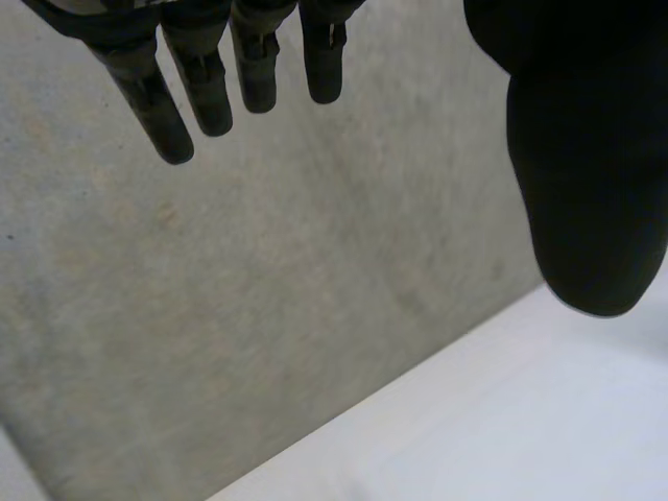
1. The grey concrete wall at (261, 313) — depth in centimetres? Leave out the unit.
64
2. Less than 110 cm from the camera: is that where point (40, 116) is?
yes
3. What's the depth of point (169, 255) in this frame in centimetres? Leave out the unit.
60
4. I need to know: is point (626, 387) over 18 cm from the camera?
yes
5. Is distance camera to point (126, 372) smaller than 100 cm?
yes
